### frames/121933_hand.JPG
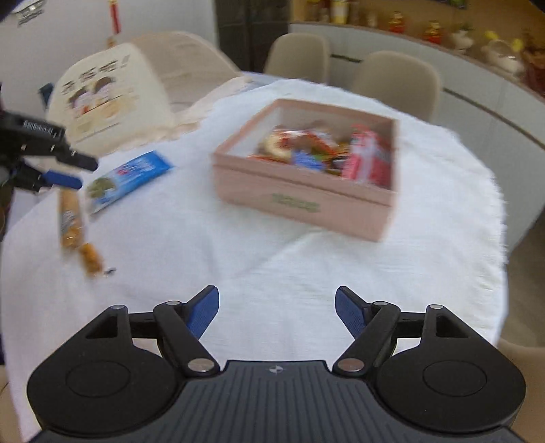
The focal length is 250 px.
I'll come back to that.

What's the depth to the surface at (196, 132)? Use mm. About 442 millimeters from the camera.
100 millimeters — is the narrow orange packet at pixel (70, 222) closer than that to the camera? no
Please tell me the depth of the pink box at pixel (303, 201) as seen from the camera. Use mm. 244 millimeters.
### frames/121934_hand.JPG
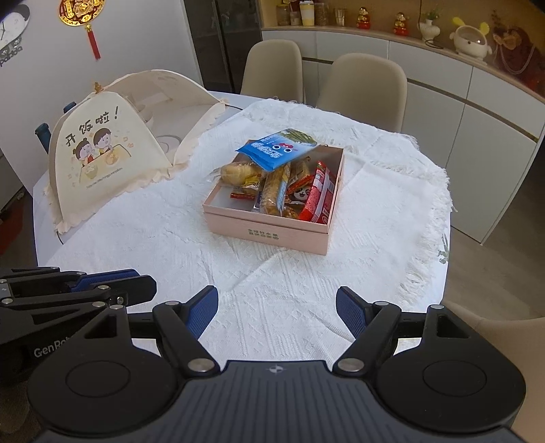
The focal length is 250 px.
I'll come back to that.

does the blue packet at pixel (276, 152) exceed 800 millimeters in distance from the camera no
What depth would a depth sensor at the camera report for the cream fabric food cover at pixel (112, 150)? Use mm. 511 millimeters from the camera.
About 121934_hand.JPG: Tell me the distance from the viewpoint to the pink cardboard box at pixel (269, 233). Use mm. Approximately 379 millimeters.
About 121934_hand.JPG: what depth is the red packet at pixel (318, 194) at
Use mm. Close to 402 millimeters.
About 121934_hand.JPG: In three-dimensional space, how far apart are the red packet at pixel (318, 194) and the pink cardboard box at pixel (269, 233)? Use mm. 103 millimeters
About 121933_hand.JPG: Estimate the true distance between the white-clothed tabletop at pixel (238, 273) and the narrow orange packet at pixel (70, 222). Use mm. Best guess: 248 millimeters.
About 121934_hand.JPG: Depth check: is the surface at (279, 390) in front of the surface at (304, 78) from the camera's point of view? yes
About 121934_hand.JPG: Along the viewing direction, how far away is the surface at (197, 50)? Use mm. Depth: 1701 millimeters.
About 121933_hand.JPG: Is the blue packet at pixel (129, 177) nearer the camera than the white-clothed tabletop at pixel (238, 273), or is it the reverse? Going with the white-clothed tabletop.
